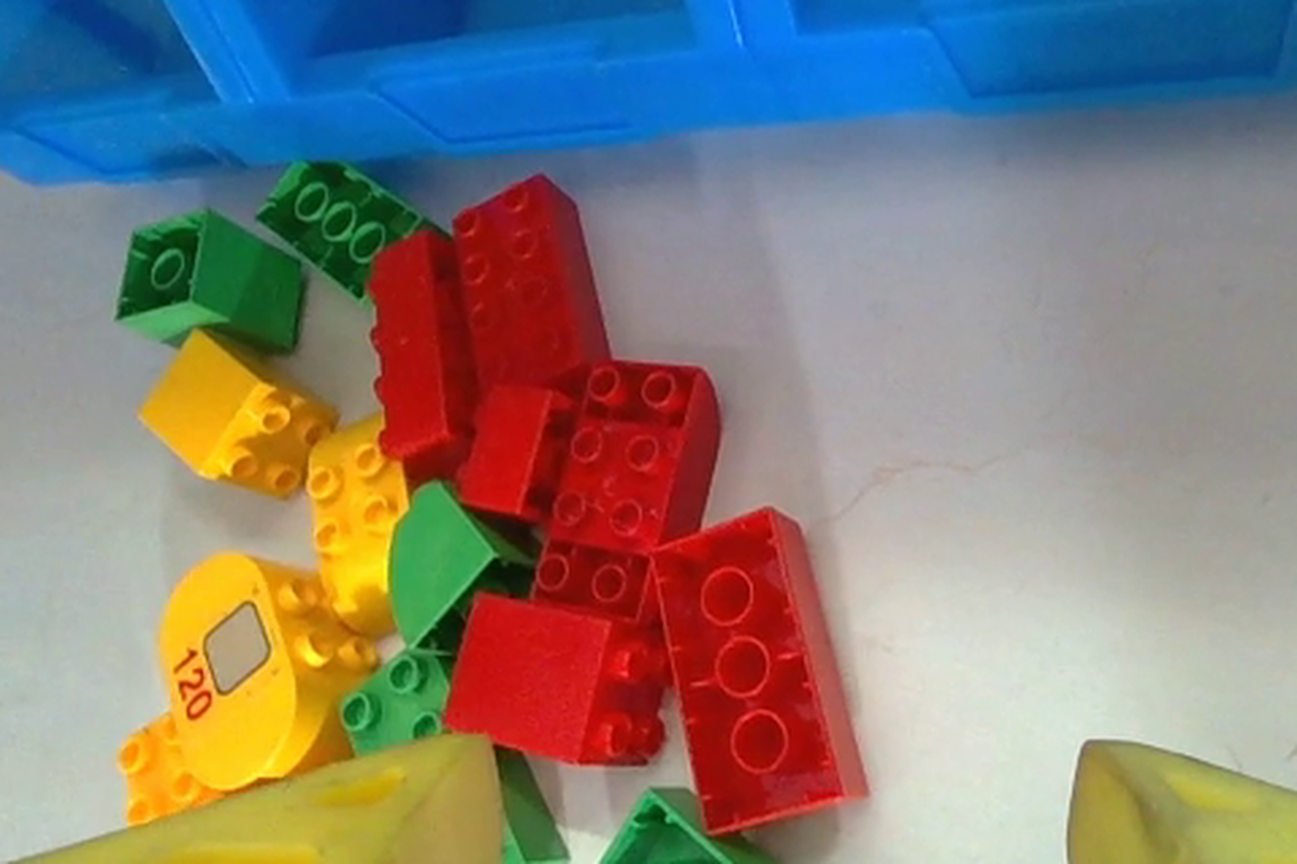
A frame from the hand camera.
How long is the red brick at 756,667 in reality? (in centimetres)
I'd say 6.4 cm.
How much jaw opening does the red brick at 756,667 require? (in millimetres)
Around 34 mm, I'd say.
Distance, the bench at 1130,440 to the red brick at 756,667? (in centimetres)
Just about 9.6 cm.
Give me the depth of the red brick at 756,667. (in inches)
I'd estimate 9.1 in.
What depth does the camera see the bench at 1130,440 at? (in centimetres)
Maybe 23.4 cm.
